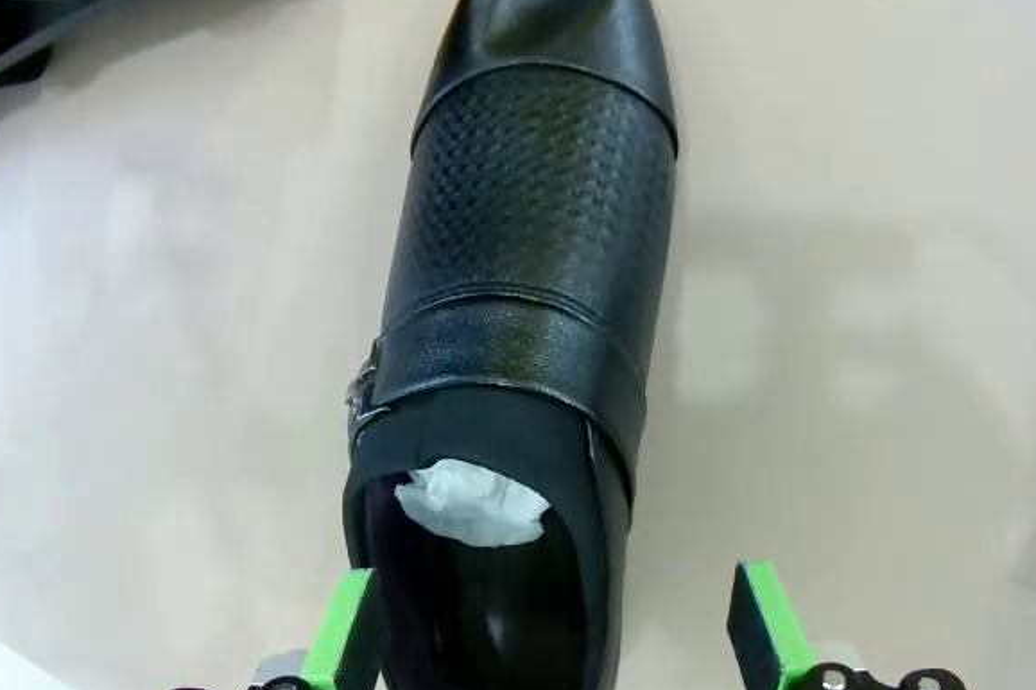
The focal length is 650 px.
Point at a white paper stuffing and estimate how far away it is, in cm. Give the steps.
Position in the image: (479, 499)
Edge pixels: (408, 483), (543, 528)
Size in the image = √((543 - 408)² + (528 - 483)²) = 142 px
Real size ≈ 3.3 cm
Distance = focal length × real size / size in the image = 650 × 3.3 / 142 = 15.1 cm
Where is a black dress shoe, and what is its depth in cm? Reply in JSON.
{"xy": [540, 257], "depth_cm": 14.8}
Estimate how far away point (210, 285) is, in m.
0.254
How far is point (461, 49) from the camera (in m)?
0.176
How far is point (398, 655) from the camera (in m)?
0.163
